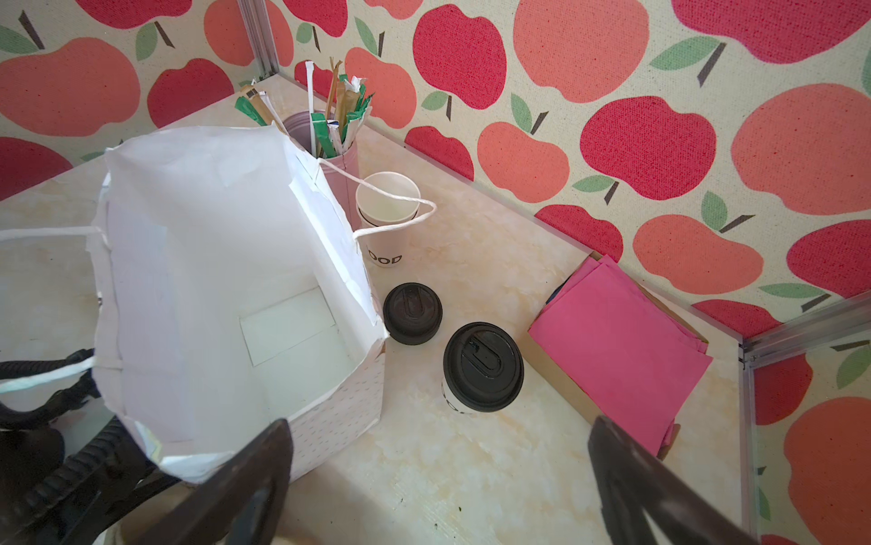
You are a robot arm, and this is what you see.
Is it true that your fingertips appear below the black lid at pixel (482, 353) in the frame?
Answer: Yes.
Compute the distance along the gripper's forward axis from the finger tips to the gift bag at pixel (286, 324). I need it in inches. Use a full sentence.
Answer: Moving straight along its axis, the tool tip reaches the level of the gift bag at pixel (286, 324) after 11.1 inches.
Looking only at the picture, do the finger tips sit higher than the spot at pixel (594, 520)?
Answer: Yes.
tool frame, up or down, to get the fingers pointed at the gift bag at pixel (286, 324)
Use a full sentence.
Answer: To aim directly at the gift bag at pixel (286, 324), the end effector must shift, in its own frame, down.
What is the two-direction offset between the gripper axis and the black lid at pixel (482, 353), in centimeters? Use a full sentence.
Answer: To line the gripper up with the black lid at pixel (482, 353) in its own frame, it should move 4.8 centimeters to the right and 14.3 centimeters down.
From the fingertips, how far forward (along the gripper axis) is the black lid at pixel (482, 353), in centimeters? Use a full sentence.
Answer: To be level with the black lid at pixel (482, 353), the gripper must still advance 18.7 centimeters.
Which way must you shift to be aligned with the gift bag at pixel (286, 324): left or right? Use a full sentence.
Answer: In this image, the gift bag at pixel (286, 324) sits on the gripper's left.
